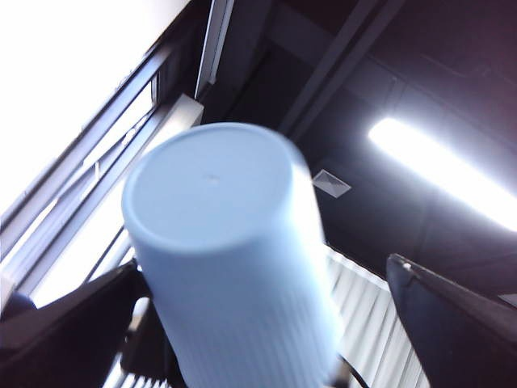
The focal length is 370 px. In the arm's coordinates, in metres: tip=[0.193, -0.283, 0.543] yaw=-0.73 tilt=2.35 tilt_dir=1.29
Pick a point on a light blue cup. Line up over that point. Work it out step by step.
Light blue cup: at (235, 259)
Where the gripper would land: (232, 365)
Error right in the image ~ -0.005 m
Error up in the image ~ -0.034 m, after correcting for the viewing angle (in raw pixels, the point is above the landing spot)
Image right, in the arm's axes = (cos(yaw), sin(yaw)) = (cos(-0.73), sin(-0.73)) = (0.745, -0.667)
Image up, in the arm's axes = (-sin(yaw), cos(yaw)) = (0.667, 0.745)
Move = error right * image right + error up * image up = -0.005 * (0.745, -0.667) + (-0.034) * (0.667, 0.745) = (-0.026, -0.022) m
Target = tip + move = (0.193, -0.283) + (-0.026, -0.022) = (0.167, -0.305) m
Distance to move = sqrt((-0.026)**2 + (-0.022)**2) = 0.034 m
Lined up already (within 0.02 m)? 0.034 >= 0.02, so no
